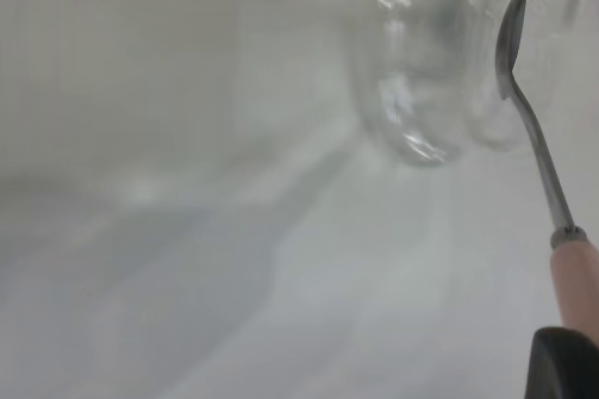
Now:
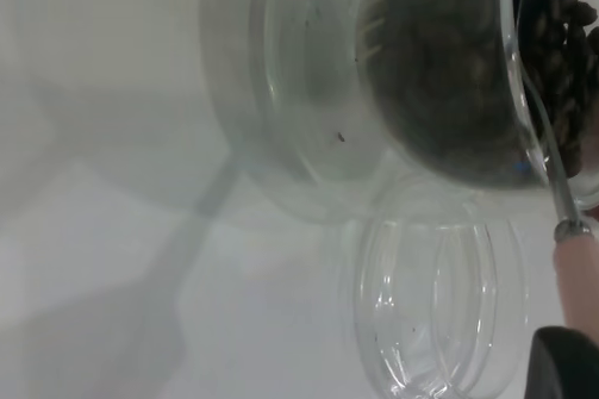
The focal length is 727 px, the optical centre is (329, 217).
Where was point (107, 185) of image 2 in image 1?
out of view
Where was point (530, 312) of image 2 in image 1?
[533, 98]
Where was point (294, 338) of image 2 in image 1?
out of view
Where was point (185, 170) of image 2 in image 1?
out of view
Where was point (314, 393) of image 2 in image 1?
[277, 70]
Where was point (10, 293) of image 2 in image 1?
out of view
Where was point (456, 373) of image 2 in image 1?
[446, 133]
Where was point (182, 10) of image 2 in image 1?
out of view
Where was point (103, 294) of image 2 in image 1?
out of view
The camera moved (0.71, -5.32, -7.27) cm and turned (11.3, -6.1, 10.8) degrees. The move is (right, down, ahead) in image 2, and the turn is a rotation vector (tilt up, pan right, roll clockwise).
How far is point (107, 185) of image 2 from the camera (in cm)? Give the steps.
In image 1: out of view, so can't triangulate
Depth ≈ 16.6 cm
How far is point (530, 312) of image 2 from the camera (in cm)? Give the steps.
In image 1: (533, 98)
Lens distortion: small
Without the rotation = (533, 98) rotated by (-11.3, 6.1, -10.8) degrees = (601, 196)
Shift in y = 196 - 312 = -116 px
Pixels from centre = 196 - 217 = -21 px
Depth = (focal length * move down - pixels from centre * move ahead) / shift = (727 * (-5.32) - (-21) * (-7.27)) / (-116) = (-3867.64 - 152.67) / (-116) = -4020.31 / (-116) = 34.7 cm
